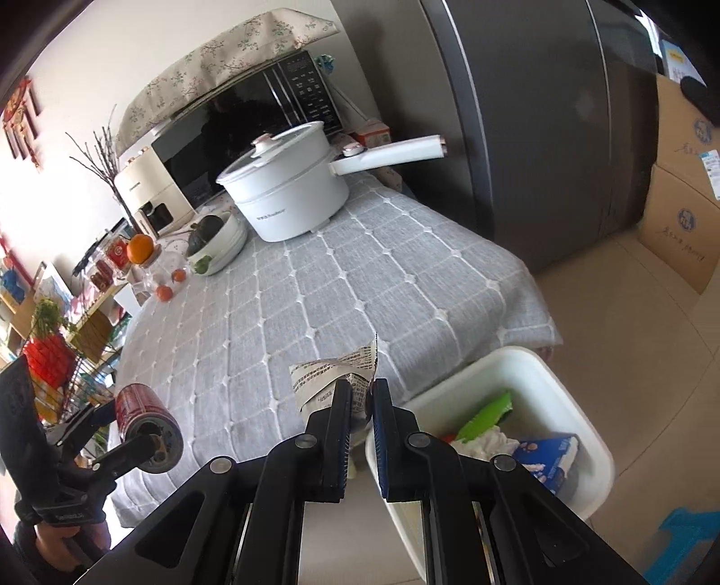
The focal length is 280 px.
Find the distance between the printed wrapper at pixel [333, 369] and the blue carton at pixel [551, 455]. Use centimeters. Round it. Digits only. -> 26
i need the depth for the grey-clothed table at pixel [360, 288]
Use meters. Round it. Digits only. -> 0.36
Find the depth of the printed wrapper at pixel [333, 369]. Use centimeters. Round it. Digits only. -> 15
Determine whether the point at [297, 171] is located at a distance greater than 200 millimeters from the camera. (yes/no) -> Yes
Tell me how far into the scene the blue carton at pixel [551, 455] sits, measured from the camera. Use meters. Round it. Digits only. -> 0.22
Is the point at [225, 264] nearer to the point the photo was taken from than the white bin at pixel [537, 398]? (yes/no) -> No
